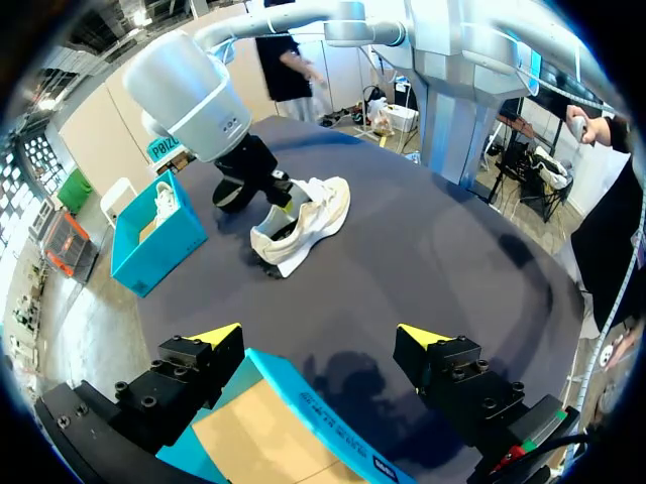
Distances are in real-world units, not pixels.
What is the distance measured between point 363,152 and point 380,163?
3.45 inches

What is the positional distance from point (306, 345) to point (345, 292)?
0.417 feet

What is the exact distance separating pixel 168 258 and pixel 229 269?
0.689ft

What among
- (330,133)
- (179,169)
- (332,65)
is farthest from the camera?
(332,65)

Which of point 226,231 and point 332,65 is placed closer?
point 226,231

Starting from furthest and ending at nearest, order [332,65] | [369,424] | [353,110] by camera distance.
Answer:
[353,110], [332,65], [369,424]

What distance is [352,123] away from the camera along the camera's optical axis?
7.984ft

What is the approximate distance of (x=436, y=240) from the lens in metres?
0.441

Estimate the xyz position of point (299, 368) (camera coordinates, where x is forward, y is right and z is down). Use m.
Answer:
(0.339, -0.039, 0.218)

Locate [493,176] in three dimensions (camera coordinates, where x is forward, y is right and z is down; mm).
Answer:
(1599, 1799, -736)

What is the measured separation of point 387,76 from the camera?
2.152 m

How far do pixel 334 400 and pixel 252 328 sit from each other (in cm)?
21.4

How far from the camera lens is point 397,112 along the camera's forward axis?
2034 millimetres

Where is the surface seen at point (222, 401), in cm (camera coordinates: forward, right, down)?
(29.0, -18.4, 29.0)

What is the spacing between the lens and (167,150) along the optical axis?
132.8cm

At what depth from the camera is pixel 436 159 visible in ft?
2.649

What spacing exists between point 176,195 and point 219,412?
21.84 inches

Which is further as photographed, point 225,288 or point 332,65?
point 332,65

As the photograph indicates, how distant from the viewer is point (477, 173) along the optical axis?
1635 millimetres

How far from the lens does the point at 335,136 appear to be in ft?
2.532

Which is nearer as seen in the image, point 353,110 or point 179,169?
point 179,169

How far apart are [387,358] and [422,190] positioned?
445 mm

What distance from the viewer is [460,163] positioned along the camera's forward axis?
755 mm
